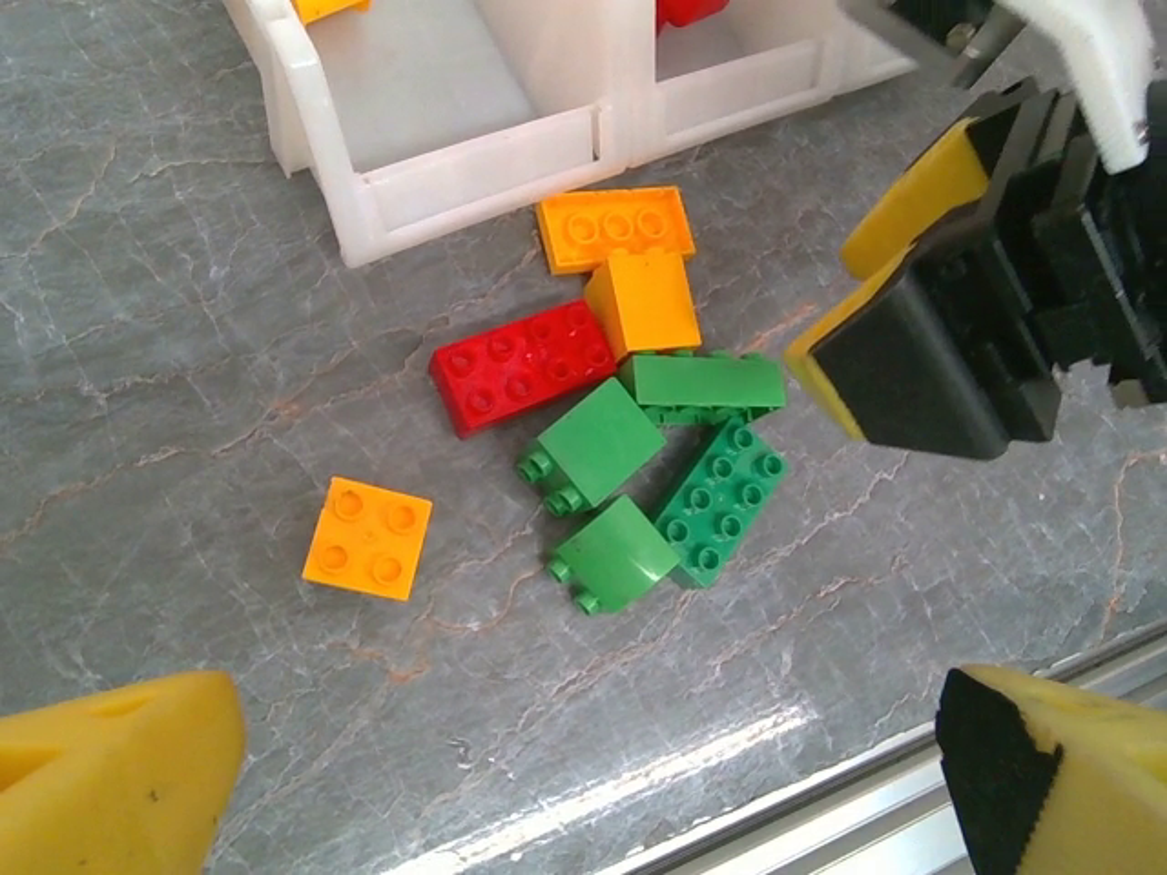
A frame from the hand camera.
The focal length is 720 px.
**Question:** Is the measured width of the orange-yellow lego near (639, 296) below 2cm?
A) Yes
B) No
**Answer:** B) No

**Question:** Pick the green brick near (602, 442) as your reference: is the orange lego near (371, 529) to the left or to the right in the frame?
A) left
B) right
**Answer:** A) left

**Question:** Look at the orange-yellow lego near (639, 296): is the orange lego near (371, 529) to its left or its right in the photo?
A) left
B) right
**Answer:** A) left

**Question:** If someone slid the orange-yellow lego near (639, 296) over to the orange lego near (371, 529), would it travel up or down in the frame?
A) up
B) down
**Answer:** B) down

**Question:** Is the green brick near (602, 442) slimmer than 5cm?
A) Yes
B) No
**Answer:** A) Yes

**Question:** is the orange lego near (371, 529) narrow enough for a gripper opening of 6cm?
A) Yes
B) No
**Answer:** A) Yes

